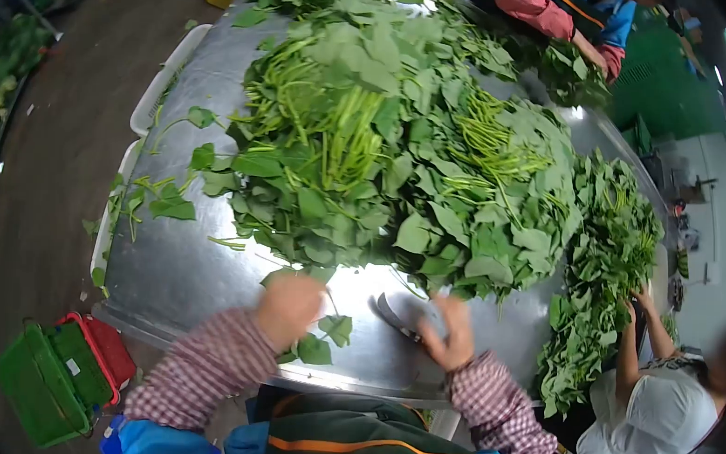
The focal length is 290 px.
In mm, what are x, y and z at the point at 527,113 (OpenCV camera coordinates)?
(329, -232, 471)

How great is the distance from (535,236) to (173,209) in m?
0.612

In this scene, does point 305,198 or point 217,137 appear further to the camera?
point 217,137

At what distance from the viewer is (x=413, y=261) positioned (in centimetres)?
53.7

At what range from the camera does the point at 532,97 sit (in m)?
0.678

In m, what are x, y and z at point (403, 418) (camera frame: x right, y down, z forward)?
(0.069, 0.303, 0.381)

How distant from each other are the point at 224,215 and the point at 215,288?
0.127 meters

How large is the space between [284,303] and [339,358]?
0.215 m

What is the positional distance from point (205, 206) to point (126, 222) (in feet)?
0.570

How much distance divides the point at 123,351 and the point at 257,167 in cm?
130.8

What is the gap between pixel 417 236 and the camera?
412 mm

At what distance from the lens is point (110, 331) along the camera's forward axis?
2.846ft

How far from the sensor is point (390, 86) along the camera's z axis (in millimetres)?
355

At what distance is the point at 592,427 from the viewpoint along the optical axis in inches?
20.95

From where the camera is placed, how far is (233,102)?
476 mm

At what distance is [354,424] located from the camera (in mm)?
265

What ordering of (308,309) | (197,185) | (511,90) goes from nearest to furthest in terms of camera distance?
(308,309) → (197,185) → (511,90)

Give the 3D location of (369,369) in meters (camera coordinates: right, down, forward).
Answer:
(0.015, 0.268, 0.497)

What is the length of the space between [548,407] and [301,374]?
0.659m

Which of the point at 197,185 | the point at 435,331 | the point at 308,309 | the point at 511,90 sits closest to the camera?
the point at 308,309

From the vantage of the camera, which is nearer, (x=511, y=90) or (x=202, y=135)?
(x=202, y=135)

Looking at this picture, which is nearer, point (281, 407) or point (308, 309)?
point (308, 309)

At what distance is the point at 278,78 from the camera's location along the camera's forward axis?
1.144 ft
